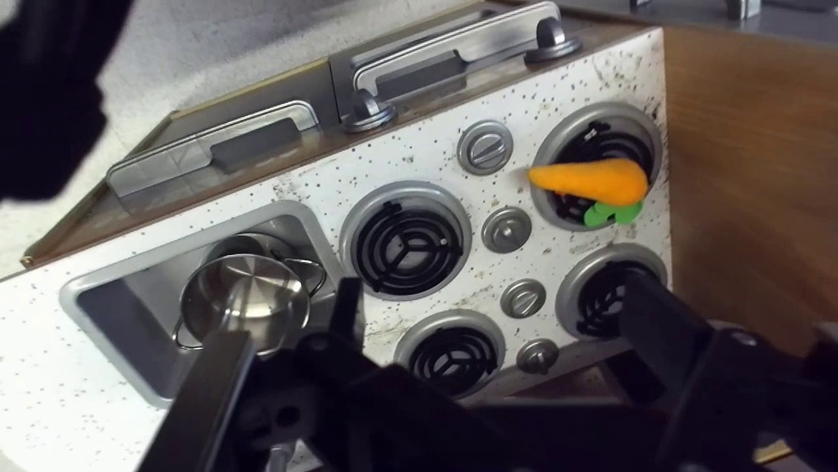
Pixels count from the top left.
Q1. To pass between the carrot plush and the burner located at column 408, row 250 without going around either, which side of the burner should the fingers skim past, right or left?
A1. Right

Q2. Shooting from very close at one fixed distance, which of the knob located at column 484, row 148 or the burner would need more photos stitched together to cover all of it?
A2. The burner

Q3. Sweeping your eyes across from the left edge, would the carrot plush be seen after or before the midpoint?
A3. After

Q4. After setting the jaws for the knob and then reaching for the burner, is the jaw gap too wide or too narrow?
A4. Too narrow

